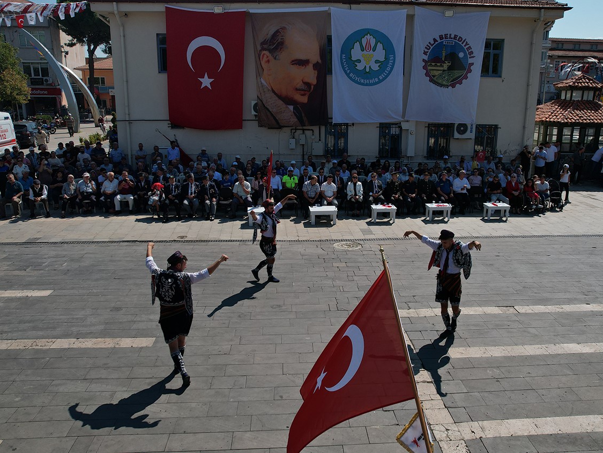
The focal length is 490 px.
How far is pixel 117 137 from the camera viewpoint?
22251mm

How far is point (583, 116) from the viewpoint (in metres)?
22.1

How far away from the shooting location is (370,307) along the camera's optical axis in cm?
447

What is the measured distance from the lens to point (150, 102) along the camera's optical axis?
2055 centimetres

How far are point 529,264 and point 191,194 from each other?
10428 mm

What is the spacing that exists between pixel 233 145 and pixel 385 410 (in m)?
16.2

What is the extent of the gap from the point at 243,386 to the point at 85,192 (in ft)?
40.3

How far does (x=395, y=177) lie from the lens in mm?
16978

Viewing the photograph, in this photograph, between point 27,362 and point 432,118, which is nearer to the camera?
point 27,362

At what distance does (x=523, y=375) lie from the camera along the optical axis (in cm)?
697

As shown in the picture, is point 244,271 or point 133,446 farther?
point 244,271

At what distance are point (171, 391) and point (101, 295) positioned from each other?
420 cm

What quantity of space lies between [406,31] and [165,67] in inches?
390

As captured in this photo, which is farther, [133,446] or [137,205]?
[137,205]

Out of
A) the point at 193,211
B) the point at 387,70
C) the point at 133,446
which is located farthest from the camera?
the point at 387,70

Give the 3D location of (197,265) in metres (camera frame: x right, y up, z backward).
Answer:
(-2.50, -0.94, -12.04)

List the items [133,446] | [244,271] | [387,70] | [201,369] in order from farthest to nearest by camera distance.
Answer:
1. [387,70]
2. [244,271]
3. [201,369]
4. [133,446]

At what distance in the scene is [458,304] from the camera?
7962 millimetres

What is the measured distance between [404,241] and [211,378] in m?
8.32

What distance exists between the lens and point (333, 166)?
18.9 meters

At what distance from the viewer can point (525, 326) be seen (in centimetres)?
854

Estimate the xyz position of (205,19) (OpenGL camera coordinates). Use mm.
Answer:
(-3710, 8000, -19282)

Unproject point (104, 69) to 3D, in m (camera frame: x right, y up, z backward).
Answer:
(-25.59, 20.39, -65.54)
